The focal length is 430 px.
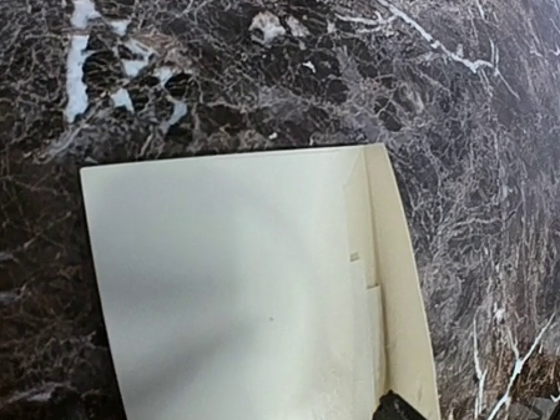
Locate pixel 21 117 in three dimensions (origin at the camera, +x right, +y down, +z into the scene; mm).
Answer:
(-65, -24, 93)

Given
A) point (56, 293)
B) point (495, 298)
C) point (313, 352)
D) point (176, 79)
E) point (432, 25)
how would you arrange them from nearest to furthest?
point (56, 293) < point (176, 79) < point (313, 352) < point (432, 25) < point (495, 298)

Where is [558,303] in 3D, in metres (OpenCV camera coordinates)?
(0.267, 0.089, 0.345)

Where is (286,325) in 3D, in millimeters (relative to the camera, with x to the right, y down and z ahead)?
(2, 37, 136)

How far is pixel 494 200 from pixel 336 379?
16.8cm

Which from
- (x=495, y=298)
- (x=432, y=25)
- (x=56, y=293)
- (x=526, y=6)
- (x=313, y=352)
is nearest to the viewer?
(x=56, y=293)

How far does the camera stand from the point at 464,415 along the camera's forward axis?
0.222 meters

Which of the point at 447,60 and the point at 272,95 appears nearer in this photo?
the point at 272,95

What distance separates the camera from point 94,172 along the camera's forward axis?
105 millimetres

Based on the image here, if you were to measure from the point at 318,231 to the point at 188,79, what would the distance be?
0.067 meters

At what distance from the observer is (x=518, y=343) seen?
27.4 centimetres

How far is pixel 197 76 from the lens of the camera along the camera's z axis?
127 mm

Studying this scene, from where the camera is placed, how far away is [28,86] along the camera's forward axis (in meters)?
0.094

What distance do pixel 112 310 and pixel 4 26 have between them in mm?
83

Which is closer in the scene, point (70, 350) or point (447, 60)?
point (70, 350)

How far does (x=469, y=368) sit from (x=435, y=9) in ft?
0.693

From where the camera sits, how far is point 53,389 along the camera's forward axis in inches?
3.69

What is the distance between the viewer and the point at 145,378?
0.110 m

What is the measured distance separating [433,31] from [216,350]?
0.206 meters

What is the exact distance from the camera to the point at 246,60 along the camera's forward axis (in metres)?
0.139

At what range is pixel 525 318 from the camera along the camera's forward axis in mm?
283

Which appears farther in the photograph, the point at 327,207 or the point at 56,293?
the point at 327,207

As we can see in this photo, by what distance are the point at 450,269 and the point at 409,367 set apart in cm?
6.4
